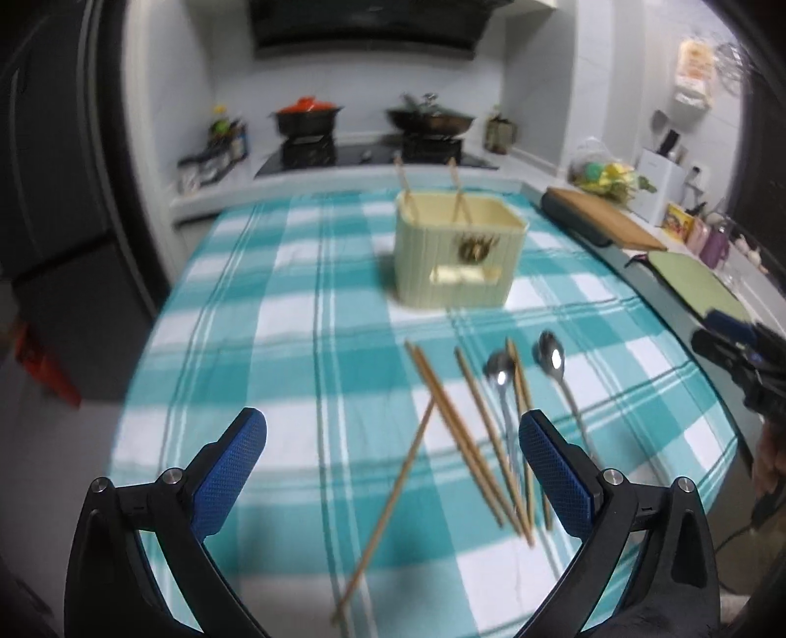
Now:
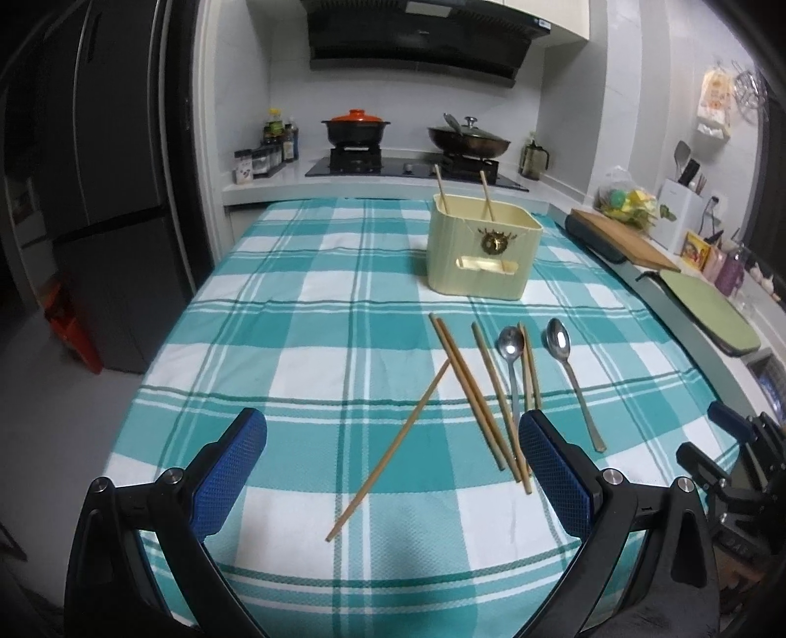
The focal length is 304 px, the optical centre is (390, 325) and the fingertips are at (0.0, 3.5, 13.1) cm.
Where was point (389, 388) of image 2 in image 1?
[369, 446]
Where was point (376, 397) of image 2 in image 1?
[356, 458]
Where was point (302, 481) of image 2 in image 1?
[292, 564]
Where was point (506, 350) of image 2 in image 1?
[497, 380]
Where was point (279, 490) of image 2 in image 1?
[270, 575]
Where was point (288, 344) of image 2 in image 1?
[250, 400]
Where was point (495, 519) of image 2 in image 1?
[499, 582]
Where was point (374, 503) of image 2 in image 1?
[372, 582]
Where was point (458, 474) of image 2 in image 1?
[456, 540]
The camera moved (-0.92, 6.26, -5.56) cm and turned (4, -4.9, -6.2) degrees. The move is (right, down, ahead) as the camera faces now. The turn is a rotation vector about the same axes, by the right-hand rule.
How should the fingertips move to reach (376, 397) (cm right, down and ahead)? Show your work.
Same point in image 1: (356, 458)
Lens distortion: too large to triangulate
Estimated depth ≈ 29.6 cm
Right of the camera ≈ -1.4 cm
Down from the camera ≈ 7.2 cm
Offset = (right, down, depth) - fingertips = (-1.4, 7.2, 29.6) - (0.0, 3.5, 13.1) = (-1.4, 3.7, 16.5) cm
Would the fingertips close on that exact spot? no
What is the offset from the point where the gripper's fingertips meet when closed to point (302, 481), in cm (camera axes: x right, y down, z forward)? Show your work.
Same point in image 1: (292, 564)
Lens distortion: too large to triangulate
Estimated depth ≈ 22.0 cm
Right of the camera ≈ -7.3 cm
Down from the camera ≈ 12.9 cm
Offset = (right, down, depth) - fingertips = (-7.3, 12.9, 22.0) - (0.0, 3.5, 13.1) = (-7.3, 9.4, 8.9) cm
Would the fingertips close on that exact spot? no
